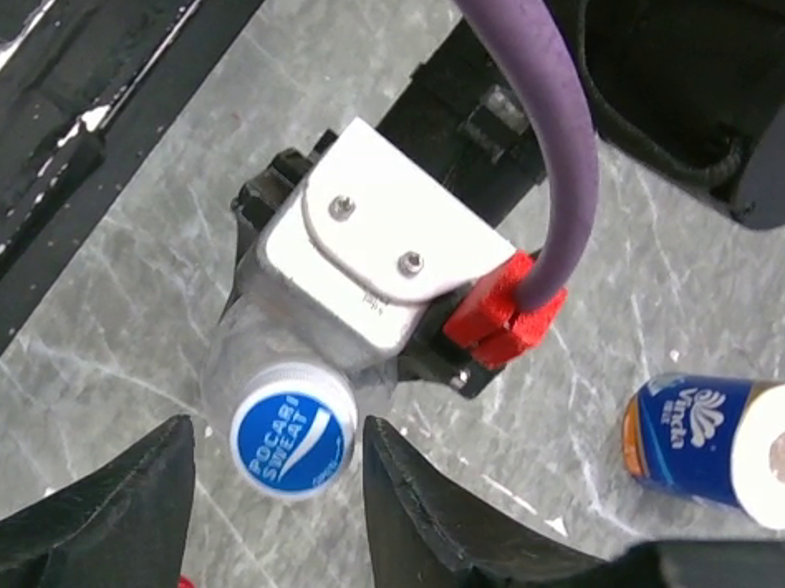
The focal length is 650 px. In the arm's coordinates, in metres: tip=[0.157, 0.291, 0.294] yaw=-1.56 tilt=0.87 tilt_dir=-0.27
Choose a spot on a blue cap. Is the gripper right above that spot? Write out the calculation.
Blue cap: pixel (292, 436)
Spot straight below the gripper: (275, 433)
Gap right in the picture ≈ 0.004 m
Gap up in the picture ≈ 0.000 m
Picture right, in the arm's axes = (cos(yaw), sin(yaw)) = (cos(-1.56), sin(-1.56)) = (0.011, -1.000)
Picture up, in the arm's axes = (-sin(yaw), cos(yaw)) = (1.000, 0.011)
Move = gap right × picture right + gap up × picture up = 0.004 × (0.011, -1.000) + 0.000 × (1.000, 0.011) = (0.000, -0.004) m
New position = tip + move = (0.157, 0.291) + (0.000, -0.004) = (0.157, 0.287) m
Length of the move = √(0.000² + (-0.004)²) = 0.004 m
Lined up (within 0.02 m)? 0.004 < 0.02, so yes
